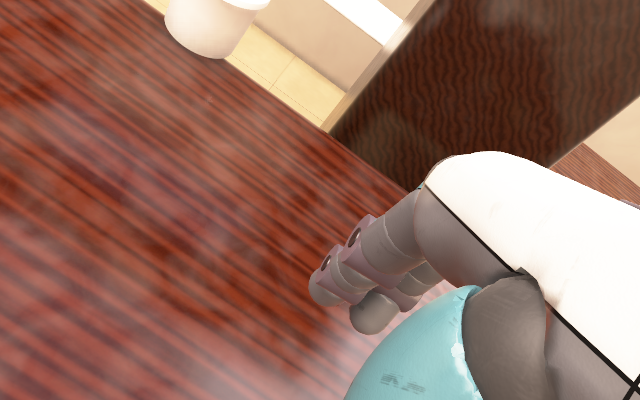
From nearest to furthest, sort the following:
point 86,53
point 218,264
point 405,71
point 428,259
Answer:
point 428,259 → point 218,264 → point 86,53 → point 405,71

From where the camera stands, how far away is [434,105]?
761mm

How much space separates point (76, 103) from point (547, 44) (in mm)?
537

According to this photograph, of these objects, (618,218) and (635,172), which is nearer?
(618,218)

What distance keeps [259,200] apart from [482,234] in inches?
17.65

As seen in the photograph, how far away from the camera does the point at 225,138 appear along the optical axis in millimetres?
580

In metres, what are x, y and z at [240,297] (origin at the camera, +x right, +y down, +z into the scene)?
(-0.067, 0.082, 0.469)

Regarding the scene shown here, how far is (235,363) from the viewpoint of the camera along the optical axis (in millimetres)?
429

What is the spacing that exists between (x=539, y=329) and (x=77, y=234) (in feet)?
1.312

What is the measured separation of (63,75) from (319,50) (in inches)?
75.64

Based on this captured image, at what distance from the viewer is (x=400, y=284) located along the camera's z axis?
24.0cm

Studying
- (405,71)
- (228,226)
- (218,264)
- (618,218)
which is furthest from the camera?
(405,71)

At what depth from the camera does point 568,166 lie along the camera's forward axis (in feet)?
4.912

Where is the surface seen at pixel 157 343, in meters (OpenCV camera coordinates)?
(-0.119, 0.105, 0.404)

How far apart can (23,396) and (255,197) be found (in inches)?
10.72

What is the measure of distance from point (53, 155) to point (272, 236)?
202 millimetres

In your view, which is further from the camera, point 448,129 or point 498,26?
point 448,129

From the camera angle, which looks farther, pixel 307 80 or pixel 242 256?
pixel 307 80

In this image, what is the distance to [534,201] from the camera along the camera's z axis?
0.107m

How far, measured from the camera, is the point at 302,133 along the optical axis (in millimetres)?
660

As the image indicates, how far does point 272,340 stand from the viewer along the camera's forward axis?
460mm

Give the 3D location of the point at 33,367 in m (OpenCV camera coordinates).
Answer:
(-0.181, 0.106, 0.350)

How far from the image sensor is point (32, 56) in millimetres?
505
